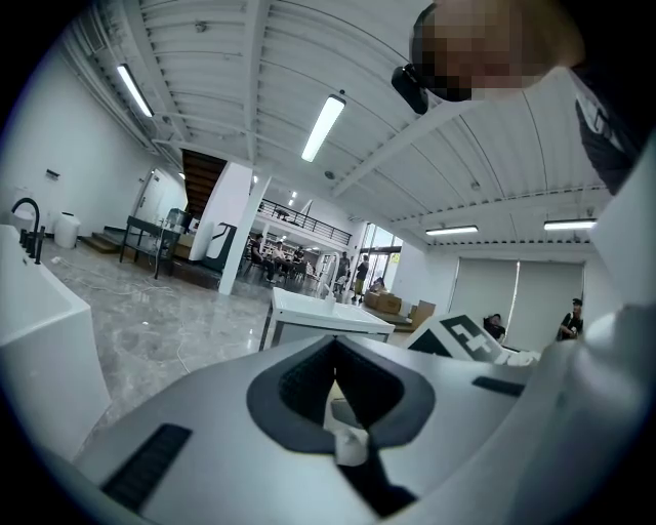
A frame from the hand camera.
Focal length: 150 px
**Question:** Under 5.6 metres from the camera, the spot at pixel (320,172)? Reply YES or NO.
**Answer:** YES.

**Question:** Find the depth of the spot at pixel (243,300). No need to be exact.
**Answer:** 2.6 metres.

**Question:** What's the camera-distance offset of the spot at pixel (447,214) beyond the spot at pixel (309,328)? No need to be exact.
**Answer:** 2.0 metres.

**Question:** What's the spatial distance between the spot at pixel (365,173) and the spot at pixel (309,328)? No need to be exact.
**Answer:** 2.5 metres.

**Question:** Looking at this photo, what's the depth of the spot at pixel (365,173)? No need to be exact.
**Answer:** 2.3 metres.

